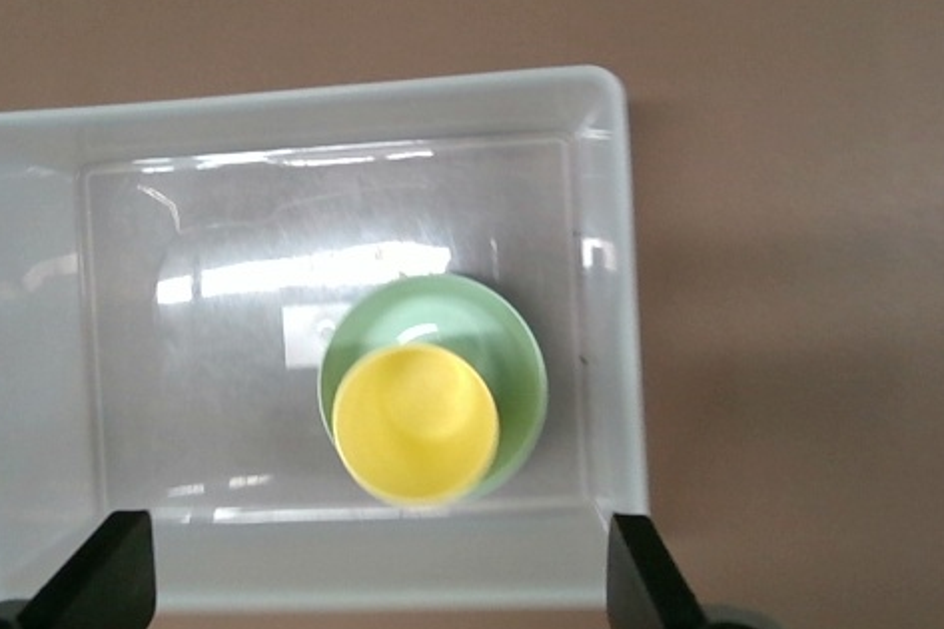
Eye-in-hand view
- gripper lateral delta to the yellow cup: right 0.4cm
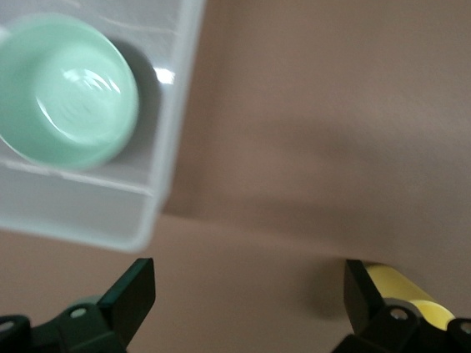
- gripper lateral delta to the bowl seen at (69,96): left 17.8cm
